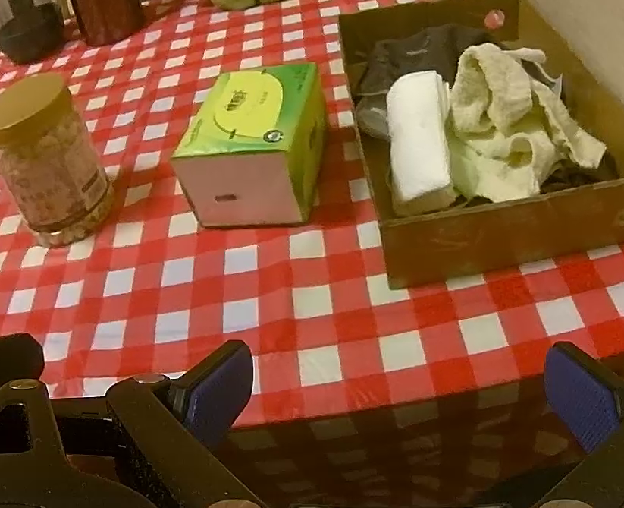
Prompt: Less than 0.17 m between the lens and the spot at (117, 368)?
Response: Nope

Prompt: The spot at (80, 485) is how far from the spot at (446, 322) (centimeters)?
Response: 33.2 cm

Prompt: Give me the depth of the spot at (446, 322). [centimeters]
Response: 37.7 cm

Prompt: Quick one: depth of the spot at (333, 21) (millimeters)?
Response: 727 mm

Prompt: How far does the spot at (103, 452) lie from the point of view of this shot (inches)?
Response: 3.8 in

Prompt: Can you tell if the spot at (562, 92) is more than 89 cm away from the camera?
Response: Nope

